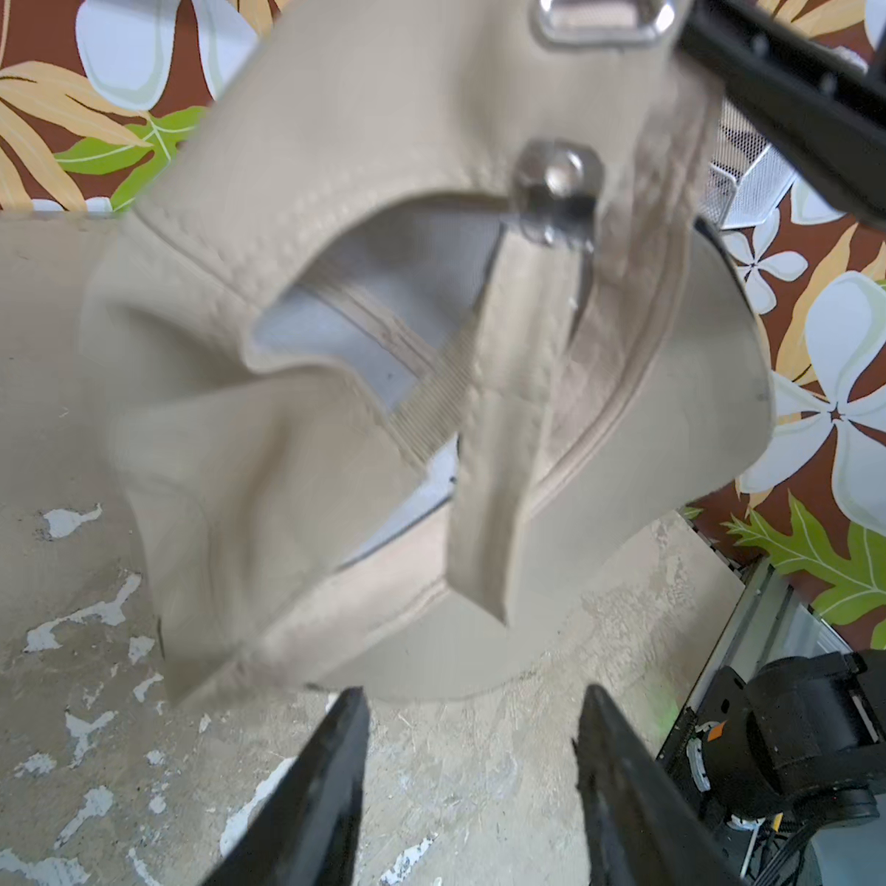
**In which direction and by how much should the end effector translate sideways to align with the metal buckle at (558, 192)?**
0.6 in to the right

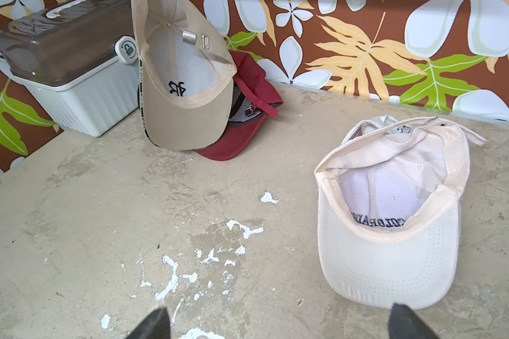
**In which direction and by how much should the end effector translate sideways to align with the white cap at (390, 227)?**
6.2 in to the right

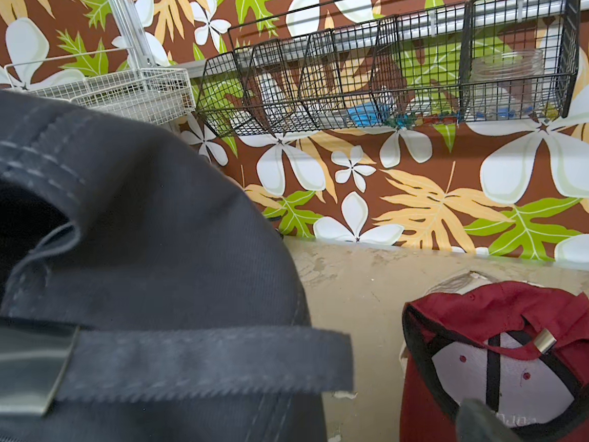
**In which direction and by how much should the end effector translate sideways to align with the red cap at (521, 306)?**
8.9 in to the right

